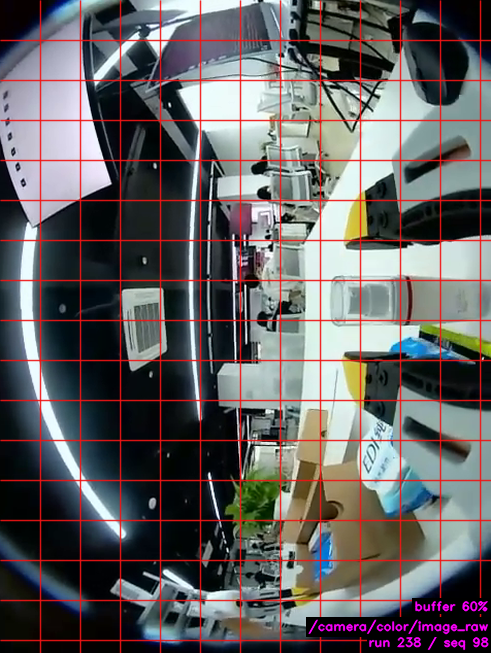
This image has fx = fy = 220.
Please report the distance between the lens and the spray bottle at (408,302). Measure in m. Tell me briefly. Estimated at 0.086 meters.
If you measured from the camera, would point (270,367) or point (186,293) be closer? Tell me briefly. Point (270,367) is closest.
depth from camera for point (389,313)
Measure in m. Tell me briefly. It's about 0.092 meters away.
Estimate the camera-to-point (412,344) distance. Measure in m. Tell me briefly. 0.144 meters or so.
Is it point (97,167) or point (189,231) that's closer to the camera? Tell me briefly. Point (97,167) is closer.
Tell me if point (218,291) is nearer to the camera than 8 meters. yes
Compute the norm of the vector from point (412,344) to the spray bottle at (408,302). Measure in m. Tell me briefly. Best guess: 0.087 meters.
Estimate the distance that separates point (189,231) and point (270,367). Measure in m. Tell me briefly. Around 3.754 meters.
